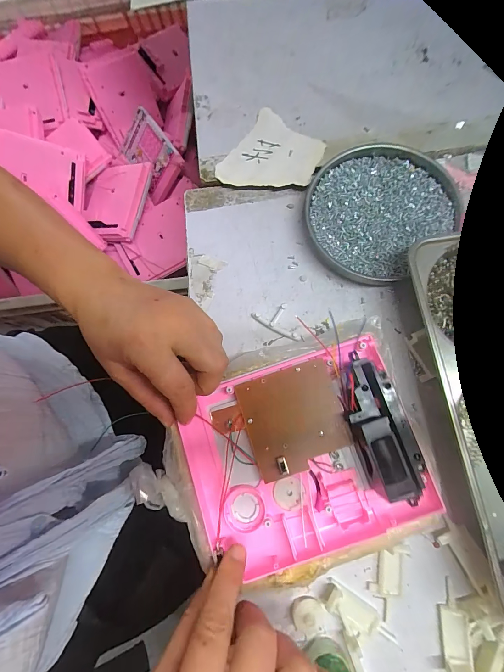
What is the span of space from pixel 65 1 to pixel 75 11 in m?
0.03

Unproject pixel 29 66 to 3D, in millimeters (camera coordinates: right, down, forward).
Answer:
(-492, -596, 693)

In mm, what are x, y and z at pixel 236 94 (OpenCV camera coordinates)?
(-18, -267, 347)

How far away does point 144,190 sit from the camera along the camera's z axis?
610 millimetres

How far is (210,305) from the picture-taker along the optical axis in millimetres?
303

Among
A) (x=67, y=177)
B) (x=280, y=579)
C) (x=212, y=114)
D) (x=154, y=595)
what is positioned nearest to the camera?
(x=280, y=579)

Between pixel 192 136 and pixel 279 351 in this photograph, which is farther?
pixel 192 136

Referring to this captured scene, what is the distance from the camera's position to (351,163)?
1.012ft

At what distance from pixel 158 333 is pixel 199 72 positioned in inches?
12.65

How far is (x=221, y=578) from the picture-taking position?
0.641 ft

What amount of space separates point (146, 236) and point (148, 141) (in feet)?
0.68

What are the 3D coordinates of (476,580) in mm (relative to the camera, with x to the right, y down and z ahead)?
(166, 181, 232)

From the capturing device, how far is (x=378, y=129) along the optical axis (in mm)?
325

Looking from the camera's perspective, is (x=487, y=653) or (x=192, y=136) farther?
(x=192, y=136)

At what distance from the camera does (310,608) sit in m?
0.24

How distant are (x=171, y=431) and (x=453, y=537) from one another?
23.2 centimetres

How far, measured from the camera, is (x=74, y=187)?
60.1cm

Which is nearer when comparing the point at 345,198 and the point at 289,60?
the point at 345,198

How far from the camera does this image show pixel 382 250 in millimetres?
296

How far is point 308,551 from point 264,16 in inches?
21.74

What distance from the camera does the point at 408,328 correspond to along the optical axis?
286mm

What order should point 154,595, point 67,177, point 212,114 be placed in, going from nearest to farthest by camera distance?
1. point 154,595
2. point 212,114
3. point 67,177

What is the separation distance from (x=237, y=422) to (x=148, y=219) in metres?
0.54
